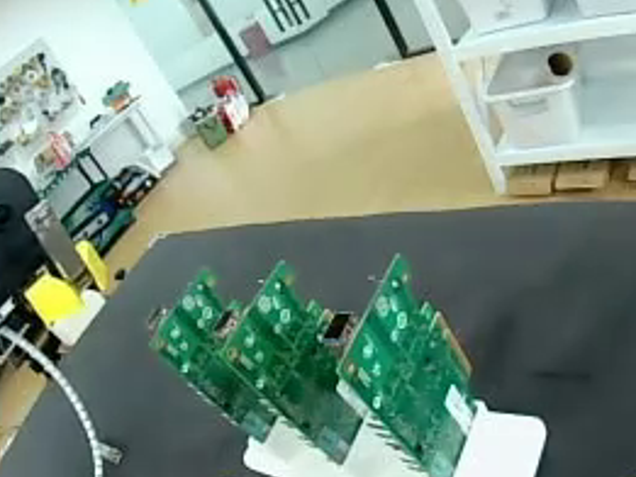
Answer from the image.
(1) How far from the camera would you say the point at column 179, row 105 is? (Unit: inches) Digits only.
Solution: 196.6
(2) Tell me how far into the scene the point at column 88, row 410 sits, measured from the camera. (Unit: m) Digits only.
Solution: 0.603
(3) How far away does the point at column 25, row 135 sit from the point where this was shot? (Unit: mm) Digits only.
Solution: 3780
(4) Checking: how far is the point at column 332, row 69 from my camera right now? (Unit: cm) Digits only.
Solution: 394.1
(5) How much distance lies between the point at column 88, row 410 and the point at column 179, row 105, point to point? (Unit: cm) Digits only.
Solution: 479.5
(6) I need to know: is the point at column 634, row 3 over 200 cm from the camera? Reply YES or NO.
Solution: NO
